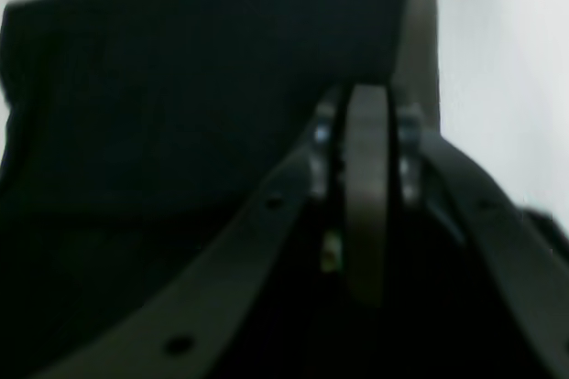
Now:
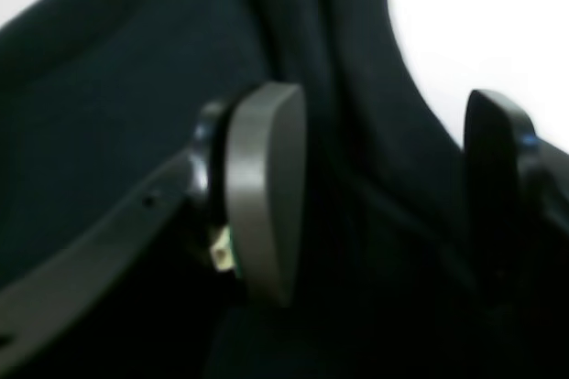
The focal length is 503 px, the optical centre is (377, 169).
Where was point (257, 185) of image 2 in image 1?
moved
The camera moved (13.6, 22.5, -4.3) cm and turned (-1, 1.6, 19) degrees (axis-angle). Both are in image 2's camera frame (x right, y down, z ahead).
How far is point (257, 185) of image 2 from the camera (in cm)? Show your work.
Same point in image 1: it moved, so can't triangulate
Depth ≈ 8.5 cm
